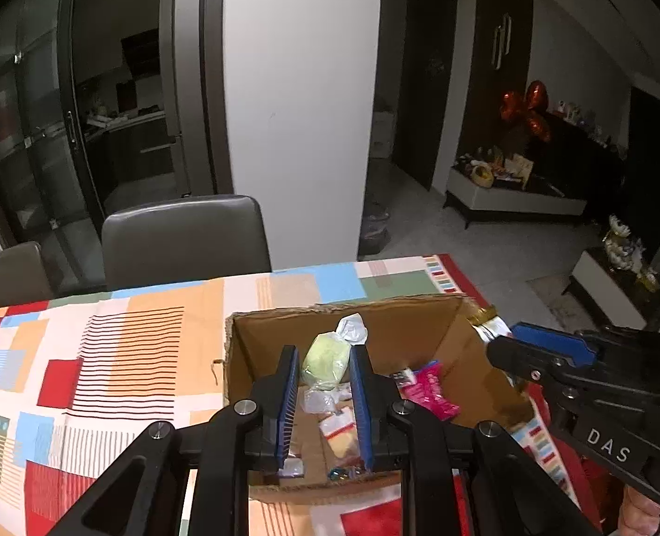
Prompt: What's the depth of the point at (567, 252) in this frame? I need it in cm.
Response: 204 centimeters, roughly.

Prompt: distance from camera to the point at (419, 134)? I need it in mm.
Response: Depth: 2616 millimeters.

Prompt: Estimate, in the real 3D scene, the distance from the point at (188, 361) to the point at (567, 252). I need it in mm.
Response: That's roughly 3008 millimeters.

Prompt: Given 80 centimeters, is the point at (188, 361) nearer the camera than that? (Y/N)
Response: Y

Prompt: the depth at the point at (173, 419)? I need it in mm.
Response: Approximately 284 millimeters.

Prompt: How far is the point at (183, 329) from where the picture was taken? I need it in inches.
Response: I'd estimate 16 inches.

